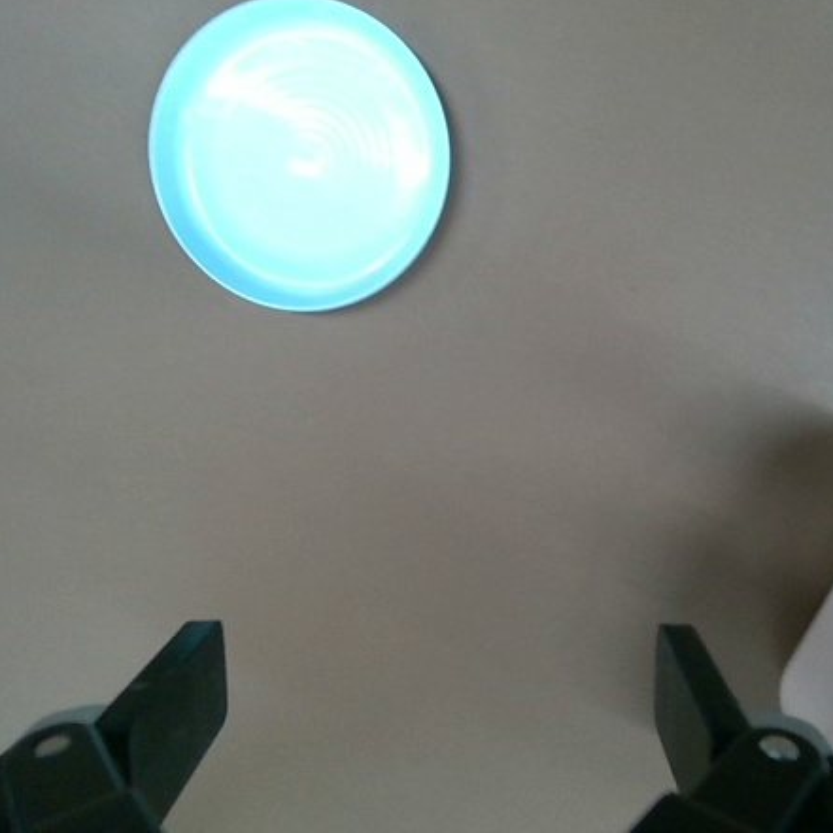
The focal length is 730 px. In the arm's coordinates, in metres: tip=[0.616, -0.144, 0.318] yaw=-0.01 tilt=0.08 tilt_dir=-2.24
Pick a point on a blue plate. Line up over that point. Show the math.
Blue plate: pixel (301, 142)
Where the gripper would land: (495, 407)
Offset right in the picture ~ -0.117 m
Offset up in the picture ~ 0.170 m
Picture right, in the arm's axes = (cos(yaw), sin(yaw)) = (cos(-0.01), sin(-0.01)) = (1.000, -0.010)
Picture up, in the arm's axes = (-sin(yaw), cos(yaw)) = (0.010, 1.000)
Move = offset right * picture right + offset up * picture up = -0.117 * (1.000, -0.010) + 0.170 * (0.010, 1.000) = (-0.115, 0.171) m
Target = tip + move = (0.616, -0.144) + (-0.115, 0.171) = (0.501, 0.027) m
Length of the move = sqrt((-0.115)**2 + 0.171**2) = 0.206 m
Already lined up (within 0.02 m)? 0.206 >= 0.02, so no
